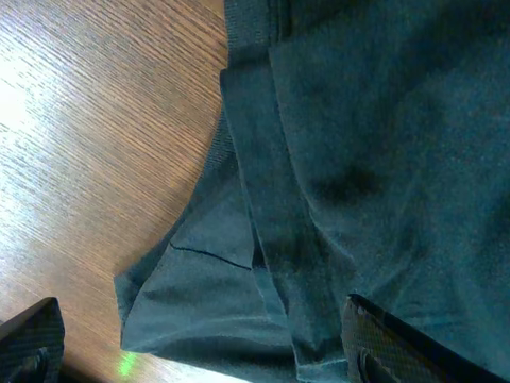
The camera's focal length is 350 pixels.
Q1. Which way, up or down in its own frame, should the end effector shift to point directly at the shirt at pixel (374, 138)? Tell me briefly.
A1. You'd move up.

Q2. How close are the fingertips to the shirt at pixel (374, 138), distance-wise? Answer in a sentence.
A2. The straight-line distance between the gripper tips and the shirt at pixel (374, 138) is 0.101 m.

